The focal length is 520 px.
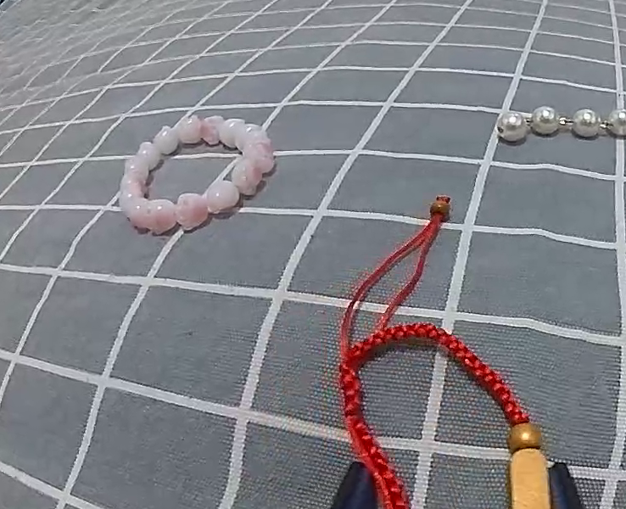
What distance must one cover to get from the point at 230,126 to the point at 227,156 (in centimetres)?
1.5

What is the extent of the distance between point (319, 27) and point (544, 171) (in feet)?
0.66

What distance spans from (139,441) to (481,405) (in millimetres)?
94

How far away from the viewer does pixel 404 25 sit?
11.78 inches

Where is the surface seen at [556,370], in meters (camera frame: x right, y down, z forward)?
(0.061, 0.029, 0.120)

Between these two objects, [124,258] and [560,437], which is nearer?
[560,437]

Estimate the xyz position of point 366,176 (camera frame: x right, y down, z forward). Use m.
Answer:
(0.018, -0.028, 0.189)

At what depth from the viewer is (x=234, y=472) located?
0.402ft

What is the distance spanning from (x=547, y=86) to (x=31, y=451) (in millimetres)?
253

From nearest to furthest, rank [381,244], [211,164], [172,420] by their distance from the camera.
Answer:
1. [172,420]
2. [381,244]
3. [211,164]

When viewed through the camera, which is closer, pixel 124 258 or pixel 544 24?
pixel 124 258

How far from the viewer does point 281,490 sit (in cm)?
11.7

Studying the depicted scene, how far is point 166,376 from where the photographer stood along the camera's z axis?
0.15m

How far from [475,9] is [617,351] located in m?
0.27

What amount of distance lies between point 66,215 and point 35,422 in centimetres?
10.2

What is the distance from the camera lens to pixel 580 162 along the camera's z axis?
17.5 centimetres

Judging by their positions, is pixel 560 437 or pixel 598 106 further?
pixel 598 106

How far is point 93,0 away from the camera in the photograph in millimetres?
591

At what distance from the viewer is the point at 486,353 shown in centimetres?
12.8

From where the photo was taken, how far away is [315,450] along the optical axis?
122mm

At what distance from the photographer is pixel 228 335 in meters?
0.15

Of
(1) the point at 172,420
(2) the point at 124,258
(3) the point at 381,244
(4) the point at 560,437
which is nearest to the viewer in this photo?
(4) the point at 560,437

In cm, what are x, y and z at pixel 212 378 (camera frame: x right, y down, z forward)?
(-2.9, 3.3, 14.2)
